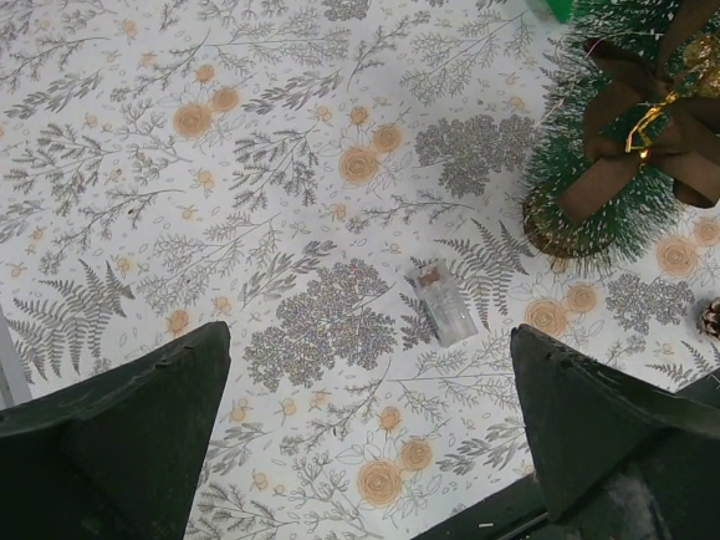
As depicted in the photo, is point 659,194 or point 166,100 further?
point 166,100

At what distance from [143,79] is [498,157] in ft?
1.267

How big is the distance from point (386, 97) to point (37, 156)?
36.9cm

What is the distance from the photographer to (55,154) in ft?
1.674

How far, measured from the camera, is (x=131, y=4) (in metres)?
0.543

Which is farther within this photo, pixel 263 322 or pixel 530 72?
pixel 530 72

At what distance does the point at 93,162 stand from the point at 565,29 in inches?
20.57

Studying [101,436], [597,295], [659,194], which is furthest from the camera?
[597,295]

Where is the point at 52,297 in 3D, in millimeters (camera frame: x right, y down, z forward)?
(-301, 27, 480)

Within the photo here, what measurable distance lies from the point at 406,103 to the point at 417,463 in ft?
1.168

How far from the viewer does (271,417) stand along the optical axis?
17.69 inches

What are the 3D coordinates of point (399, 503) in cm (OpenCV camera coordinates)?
(3.6, 20.8, 43.0)

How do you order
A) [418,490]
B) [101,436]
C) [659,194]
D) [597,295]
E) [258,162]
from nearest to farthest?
[101,436], [659,194], [418,490], [597,295], [258,162]

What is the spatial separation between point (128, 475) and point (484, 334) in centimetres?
40.1

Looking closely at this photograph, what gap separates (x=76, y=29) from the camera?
0.539m

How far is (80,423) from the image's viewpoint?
7.4 cm

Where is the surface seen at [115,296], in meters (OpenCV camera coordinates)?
(-0.239, 0.026, 0.478)

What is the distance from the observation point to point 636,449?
0.076m

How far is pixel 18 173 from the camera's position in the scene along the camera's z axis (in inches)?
19.98

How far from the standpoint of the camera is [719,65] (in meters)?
0.195

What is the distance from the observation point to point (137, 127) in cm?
51.3

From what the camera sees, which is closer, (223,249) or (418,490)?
(418,490)

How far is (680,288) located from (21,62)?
72.6 cm
